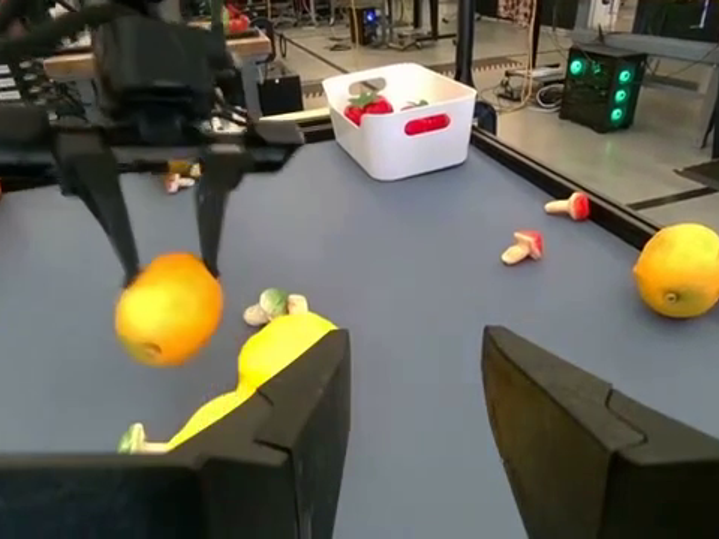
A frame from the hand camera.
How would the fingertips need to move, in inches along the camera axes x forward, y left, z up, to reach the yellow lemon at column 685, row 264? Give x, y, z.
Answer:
7.8, -7.6, 0.8
